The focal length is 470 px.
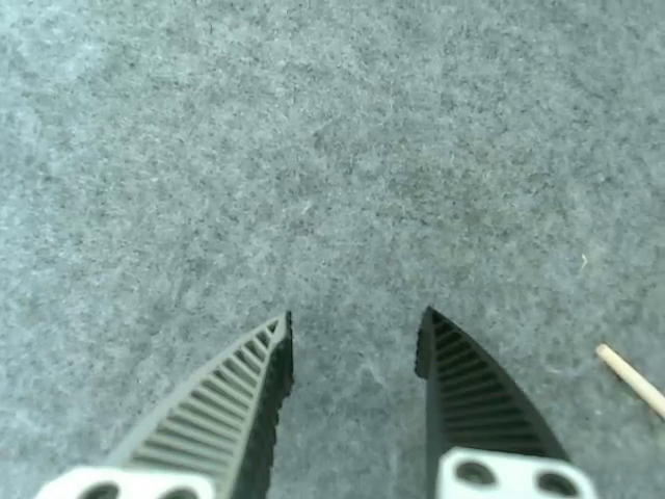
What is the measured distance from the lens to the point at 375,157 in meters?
0.161

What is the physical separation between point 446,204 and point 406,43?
0.060 meters

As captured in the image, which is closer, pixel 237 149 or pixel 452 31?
pixel 237 149

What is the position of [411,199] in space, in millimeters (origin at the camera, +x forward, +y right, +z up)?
(162, 28, 18)

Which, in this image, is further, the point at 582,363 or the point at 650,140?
the point at 650,140

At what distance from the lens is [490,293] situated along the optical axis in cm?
16.2

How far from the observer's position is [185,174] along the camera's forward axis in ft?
0.484

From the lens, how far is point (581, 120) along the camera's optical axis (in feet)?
0.592

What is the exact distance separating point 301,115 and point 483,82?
0.230 ft

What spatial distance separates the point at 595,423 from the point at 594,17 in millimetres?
157

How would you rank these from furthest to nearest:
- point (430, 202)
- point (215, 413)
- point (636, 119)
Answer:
point (636, 119) > point (430, 202) > point (215, 413)

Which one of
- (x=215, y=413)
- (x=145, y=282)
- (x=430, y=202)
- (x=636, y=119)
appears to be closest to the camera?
(x=215, y=413)

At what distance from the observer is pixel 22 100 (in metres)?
0.141

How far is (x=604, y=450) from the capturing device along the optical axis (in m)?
0.163

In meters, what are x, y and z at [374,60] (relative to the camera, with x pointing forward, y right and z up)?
(0.166, 0.016, 0.067)

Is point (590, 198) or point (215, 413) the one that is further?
point (590, 198)

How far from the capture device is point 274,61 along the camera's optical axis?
6.24 inches

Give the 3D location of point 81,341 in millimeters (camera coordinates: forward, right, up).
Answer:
(135, -71, -26)

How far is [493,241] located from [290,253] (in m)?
0.072

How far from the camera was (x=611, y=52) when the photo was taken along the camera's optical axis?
18.8 cm

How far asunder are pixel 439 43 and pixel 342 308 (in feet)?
0.338

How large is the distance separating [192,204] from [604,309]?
14.8 centimetres

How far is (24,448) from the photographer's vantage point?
12.8 cm
